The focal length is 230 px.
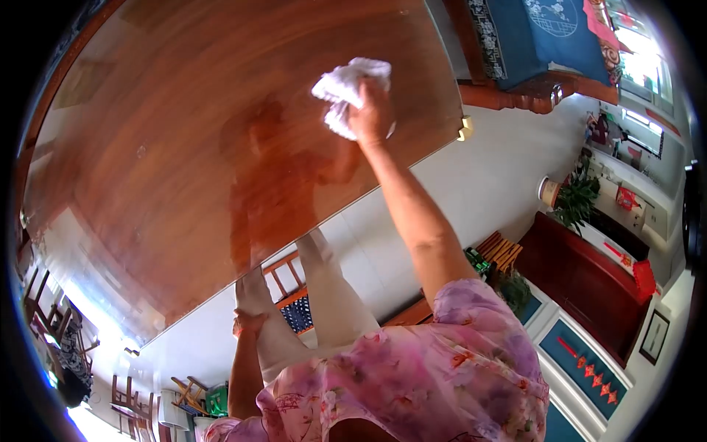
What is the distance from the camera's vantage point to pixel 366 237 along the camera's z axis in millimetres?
1271

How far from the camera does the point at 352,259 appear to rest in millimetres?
1296

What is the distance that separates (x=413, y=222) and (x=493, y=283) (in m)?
1.897

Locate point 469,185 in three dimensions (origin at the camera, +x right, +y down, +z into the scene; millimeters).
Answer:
(1097, -321, 1998)

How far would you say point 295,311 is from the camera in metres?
0.960

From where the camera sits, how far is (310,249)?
0.751 meters

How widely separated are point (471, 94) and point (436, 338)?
1.122m

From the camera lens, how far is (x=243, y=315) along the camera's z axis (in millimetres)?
531

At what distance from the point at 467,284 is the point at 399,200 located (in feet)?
0.573

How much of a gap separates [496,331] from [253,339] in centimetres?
53.8

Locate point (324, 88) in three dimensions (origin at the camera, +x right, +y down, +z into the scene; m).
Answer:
(-0.061, -0.237, 0.361)

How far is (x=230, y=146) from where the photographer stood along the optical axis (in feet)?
1.297

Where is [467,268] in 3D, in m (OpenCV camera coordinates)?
(0.151, 0.068, 0.280)

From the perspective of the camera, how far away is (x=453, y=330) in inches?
7.87

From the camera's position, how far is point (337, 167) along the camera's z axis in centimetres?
64.6

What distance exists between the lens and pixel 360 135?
397 millimetres
